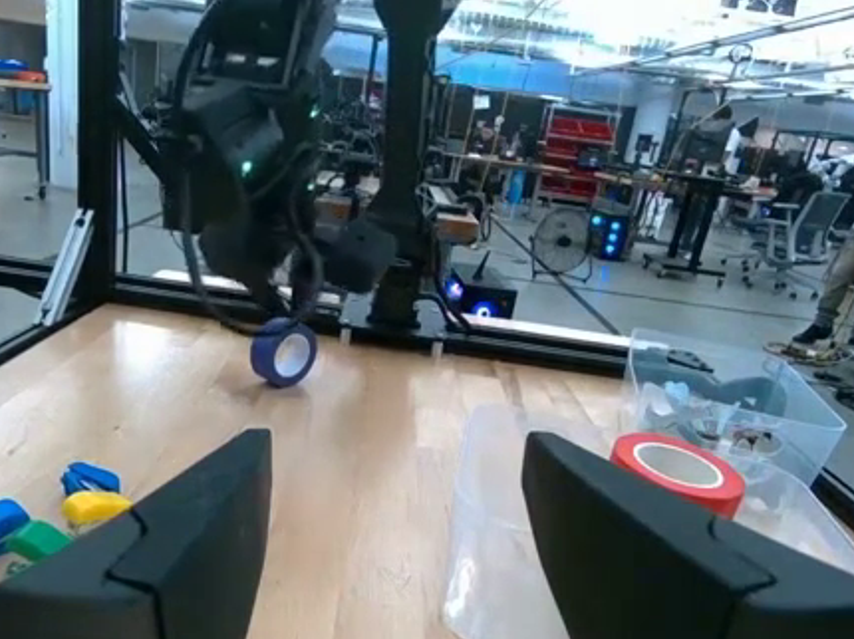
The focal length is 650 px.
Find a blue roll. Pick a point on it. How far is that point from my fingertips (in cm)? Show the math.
Where the fingertips would meet: at (412, 465), depth ≈ 10.9 cm
Blue roll: at (283, 346), depth ≈ 59.4 cm
Forward = object depth − fingertip depth = 59.4 − 10.9 = 48.5 cm
Right of the fingertips ≈ -7.2 cm
Down from the fingertips ≈ -2.7 cm
Total distance = √(forward² + right² + down²) = √(48.5² + (-7.2)² + (-2.7)²) = 49.1 cm
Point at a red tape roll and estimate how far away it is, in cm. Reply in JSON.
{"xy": [662, 459], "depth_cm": 33.6}
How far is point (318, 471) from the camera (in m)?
0.473
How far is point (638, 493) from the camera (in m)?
0.079
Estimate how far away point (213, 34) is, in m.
0.416
